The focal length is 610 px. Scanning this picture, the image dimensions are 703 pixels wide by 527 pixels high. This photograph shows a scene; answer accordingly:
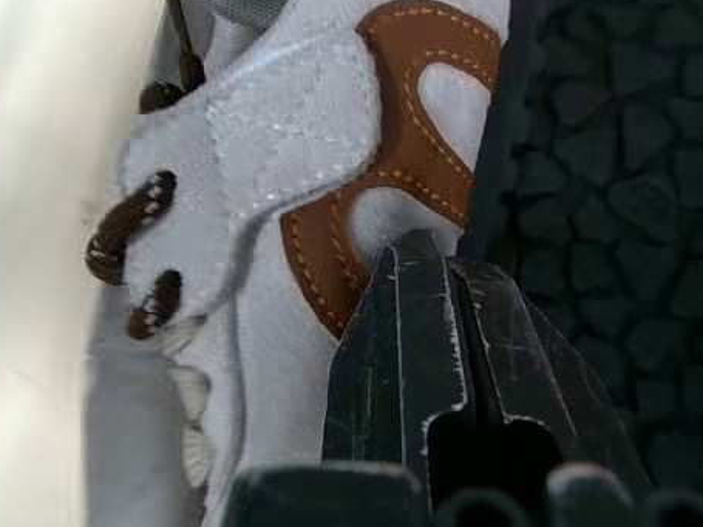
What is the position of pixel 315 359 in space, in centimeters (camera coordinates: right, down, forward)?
(-0.5, 1.5, 9.8)

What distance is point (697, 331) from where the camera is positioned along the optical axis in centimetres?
11.6

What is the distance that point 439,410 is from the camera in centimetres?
5.9

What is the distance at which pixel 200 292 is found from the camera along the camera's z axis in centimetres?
10.4

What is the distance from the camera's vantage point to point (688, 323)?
0.383 ft

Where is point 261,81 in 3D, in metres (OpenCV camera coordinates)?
(-0.016, -0.032, 0.107)

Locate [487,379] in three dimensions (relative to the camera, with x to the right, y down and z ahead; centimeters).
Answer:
(1.4, 1.2, 6.4)

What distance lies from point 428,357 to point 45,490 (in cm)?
18.8

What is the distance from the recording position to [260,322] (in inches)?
3.99

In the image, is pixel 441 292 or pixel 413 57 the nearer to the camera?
pixel 441 292

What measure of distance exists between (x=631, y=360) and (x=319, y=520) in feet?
0.276

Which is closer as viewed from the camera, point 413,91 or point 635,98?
point 413,91

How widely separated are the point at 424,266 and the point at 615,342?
0.189 ft

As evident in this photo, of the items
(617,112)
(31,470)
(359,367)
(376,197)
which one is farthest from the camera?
(31,470)

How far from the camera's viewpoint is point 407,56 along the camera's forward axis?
0.106 m

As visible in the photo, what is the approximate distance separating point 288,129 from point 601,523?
0.074 m

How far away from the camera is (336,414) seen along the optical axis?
68 millimetres

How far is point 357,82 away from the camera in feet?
0.333

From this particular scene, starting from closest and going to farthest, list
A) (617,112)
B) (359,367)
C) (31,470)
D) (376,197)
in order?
(359,367) < (376,197) < (617,112) < (31,470)

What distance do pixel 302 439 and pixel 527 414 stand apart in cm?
4.6

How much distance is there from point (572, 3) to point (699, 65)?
0.109ft

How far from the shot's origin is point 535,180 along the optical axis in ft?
0.420
